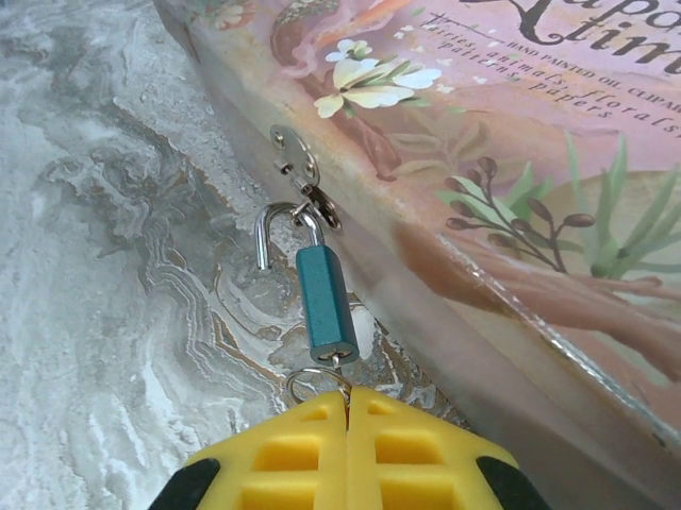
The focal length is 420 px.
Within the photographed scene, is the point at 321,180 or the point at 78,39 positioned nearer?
the point at 321,180

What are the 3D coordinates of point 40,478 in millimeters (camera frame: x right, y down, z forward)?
(-107, 79, 146)

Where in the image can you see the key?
(341, 374)

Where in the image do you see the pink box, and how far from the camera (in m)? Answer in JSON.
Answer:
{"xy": [511, 159], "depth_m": 0.083}

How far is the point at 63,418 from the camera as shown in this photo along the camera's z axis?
0.519ft

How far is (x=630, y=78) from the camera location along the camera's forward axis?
0.297ft

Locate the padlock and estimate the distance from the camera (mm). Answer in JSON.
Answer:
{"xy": [327, 303], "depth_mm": 93}

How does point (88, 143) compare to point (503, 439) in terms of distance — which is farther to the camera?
point (88, 143)

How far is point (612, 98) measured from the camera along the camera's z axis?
0.088 meters

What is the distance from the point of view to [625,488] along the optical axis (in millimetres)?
70

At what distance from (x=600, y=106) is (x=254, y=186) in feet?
0.533

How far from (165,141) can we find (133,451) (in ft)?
0.577

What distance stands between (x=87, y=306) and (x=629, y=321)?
0.203 metres

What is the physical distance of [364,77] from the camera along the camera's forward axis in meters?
0.108

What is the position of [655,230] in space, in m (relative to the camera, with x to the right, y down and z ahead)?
(0.052, -0.004, 0.069)

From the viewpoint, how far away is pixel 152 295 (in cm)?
18.5

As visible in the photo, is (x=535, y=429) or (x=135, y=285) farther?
(x=135, y=285)

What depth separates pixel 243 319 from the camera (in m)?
0.171

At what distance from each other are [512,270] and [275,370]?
0.360 ft

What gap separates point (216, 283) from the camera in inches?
7.23
